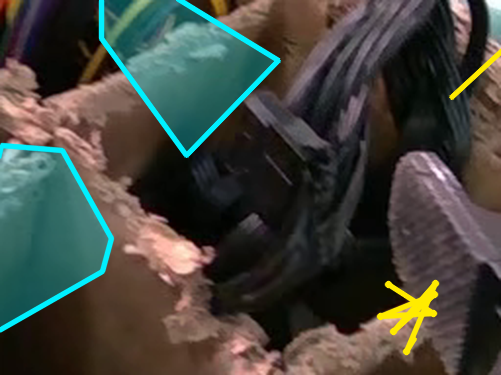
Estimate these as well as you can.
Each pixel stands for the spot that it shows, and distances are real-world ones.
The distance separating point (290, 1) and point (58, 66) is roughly 7.7 centimeters.
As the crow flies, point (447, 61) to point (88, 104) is 9.4 centimeters.
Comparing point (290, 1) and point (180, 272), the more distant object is point (290, 1).
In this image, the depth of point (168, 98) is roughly 23.8 centimeters.
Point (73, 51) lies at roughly 23.7 centimeters from the camera.
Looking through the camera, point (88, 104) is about 21.4 centimeters away.
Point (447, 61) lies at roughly 23.1 centimeters from the camera.
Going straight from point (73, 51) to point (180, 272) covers 7.9 centimeters.
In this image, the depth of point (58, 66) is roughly 23.6 centimeters.
